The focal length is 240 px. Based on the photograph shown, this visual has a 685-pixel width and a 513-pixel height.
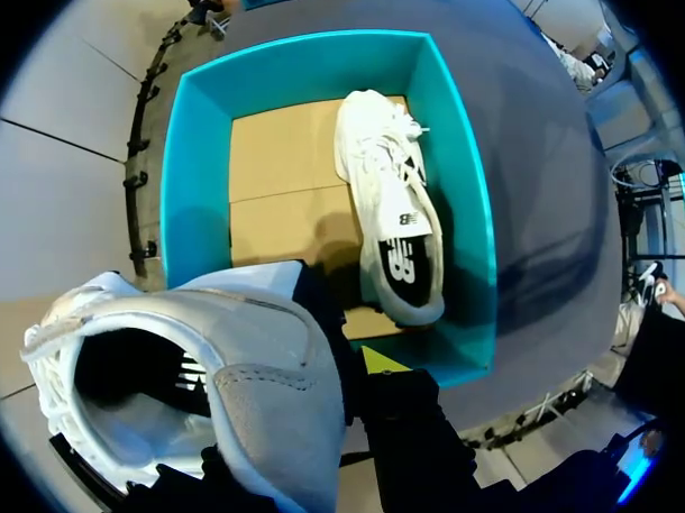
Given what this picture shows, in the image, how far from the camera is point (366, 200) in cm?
22.1

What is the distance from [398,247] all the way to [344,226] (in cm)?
8.1

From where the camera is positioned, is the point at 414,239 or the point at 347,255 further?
the point at 347,255

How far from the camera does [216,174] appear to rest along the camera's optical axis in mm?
274

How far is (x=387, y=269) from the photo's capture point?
263 mm

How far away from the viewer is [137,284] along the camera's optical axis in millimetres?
1132

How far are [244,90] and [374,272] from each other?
0.291 meters

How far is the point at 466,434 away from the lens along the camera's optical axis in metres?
1.107

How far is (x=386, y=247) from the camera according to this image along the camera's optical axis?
265 mm

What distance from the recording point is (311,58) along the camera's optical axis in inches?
8.26

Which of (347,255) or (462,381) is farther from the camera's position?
(347,255)

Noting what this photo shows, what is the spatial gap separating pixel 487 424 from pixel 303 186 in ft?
6.009

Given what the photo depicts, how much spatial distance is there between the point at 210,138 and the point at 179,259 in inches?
6.73

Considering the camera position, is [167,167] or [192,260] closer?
[167,167]

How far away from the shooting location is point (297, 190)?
0.311 metres

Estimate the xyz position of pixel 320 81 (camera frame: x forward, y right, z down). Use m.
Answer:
(0.259, -0.029, -0.238)

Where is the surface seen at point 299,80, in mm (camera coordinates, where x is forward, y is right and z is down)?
(249, -57, -235)
